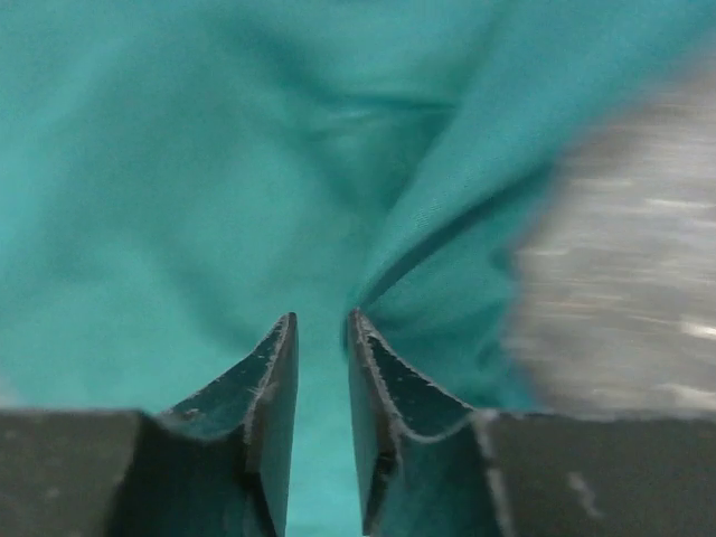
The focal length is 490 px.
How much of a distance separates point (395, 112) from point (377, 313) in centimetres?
8.3

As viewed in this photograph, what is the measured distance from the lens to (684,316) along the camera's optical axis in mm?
175

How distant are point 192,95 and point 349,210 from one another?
9.6 cm

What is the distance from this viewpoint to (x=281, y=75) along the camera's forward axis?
0.696ft

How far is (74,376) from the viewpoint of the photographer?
241mm

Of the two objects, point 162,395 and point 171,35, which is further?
point 171,35

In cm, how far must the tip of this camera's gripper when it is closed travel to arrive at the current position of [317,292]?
5.6

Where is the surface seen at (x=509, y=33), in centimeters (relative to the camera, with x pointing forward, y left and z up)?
(18.0, -5.5, 8.6)

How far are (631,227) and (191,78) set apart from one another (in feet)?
0.646

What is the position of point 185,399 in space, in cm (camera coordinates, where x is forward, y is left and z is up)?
(8.2, 3.0, -2.3)

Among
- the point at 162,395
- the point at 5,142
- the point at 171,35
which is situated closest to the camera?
the point at 162,395

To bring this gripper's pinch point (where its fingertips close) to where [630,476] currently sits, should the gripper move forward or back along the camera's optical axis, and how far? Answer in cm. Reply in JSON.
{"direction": "back", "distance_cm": 11.5}

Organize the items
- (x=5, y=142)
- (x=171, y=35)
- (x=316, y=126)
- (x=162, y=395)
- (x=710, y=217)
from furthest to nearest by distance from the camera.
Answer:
(x=5, y=142) → (x=171, y=35) → (x=316, y=126) → (x=710, y=217) → (x=162, y=395)

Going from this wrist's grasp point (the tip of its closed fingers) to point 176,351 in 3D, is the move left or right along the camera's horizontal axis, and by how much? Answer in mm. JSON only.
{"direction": "left", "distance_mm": 76}

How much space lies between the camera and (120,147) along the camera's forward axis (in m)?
0.234

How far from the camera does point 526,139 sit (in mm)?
177

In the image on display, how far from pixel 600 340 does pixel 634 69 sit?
0.315 ft

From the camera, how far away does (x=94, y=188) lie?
0.782 feet

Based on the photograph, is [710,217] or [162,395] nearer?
[162,395]

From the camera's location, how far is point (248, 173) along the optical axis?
0.216 m

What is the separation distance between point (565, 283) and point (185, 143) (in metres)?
0.177

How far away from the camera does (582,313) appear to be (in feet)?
0.601

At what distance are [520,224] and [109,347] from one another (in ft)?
0.661

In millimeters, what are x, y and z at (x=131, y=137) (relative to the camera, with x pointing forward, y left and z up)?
(232, 113, 65)

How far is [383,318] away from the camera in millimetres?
195

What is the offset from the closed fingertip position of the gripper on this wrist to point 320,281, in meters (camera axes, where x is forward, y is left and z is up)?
(0.056, 0.005, 0.012)

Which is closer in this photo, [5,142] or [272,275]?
[272,275]
